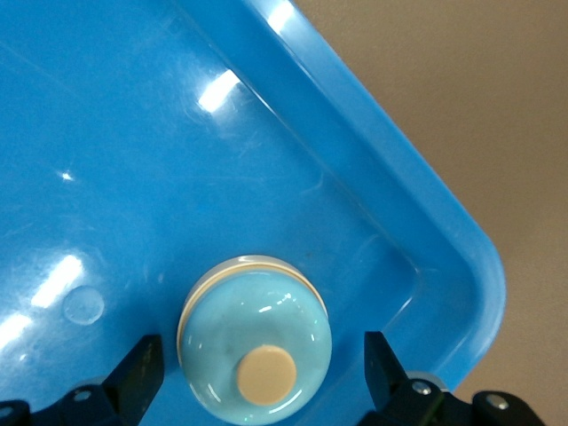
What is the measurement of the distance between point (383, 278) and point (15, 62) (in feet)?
0.584

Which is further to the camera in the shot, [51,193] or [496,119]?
[496,119]

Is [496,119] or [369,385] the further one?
[496,119]

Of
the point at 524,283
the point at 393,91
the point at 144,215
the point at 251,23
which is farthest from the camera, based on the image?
the point at 524,283

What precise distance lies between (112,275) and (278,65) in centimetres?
10.8

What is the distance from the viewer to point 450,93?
17.0 centimetres

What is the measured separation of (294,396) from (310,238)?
65 millimetres

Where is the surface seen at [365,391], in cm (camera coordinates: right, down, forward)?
(3.6, 8.1, 15.6)

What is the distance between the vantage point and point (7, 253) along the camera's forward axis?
0.133m

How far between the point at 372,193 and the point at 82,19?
0.136 m

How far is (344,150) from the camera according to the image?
0.458 feet

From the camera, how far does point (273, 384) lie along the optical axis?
126mm

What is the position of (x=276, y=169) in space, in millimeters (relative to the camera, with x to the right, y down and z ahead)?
(-4, -20, 152)

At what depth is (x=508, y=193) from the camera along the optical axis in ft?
0.593

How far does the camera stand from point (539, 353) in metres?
0.191

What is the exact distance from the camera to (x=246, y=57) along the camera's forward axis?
137 millimetres

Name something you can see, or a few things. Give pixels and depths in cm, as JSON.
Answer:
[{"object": "tray", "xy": [417, 223], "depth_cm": 14.3}]

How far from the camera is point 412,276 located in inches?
6.58
